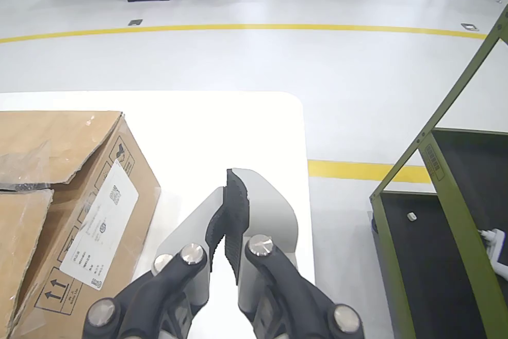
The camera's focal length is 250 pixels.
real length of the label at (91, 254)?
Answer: Around 13 cm long.
